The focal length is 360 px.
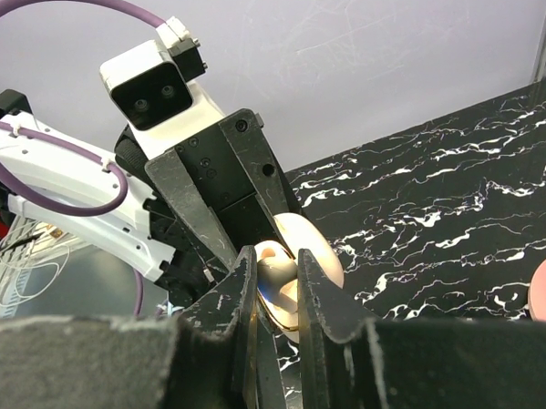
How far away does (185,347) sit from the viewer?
0.042m

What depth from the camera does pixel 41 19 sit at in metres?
0.550

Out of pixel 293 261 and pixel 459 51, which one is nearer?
pixel 293 261

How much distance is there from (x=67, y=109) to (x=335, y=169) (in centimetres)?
51.0

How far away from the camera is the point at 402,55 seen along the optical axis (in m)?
0.673

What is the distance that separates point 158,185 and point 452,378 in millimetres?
202

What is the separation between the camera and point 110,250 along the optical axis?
457 mm

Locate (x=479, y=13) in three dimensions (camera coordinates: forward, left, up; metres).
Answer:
(0.642, -0.379, 0.352)

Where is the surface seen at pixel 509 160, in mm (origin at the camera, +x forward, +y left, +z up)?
(601, -409, 76)

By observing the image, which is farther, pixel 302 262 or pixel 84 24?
pixel 84 24

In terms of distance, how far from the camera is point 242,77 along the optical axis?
65.7 centimetres

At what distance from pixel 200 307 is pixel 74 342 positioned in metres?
0.054

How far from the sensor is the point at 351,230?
1.987ft

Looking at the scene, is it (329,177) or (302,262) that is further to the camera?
(329,177)

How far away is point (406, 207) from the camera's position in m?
0.602

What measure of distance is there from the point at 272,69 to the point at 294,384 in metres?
0.522

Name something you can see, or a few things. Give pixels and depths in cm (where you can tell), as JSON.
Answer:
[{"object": "earbud", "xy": [282, 271], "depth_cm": 15.0}, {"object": "case", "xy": [309, 243]}]

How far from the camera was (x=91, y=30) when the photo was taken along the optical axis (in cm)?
56.9
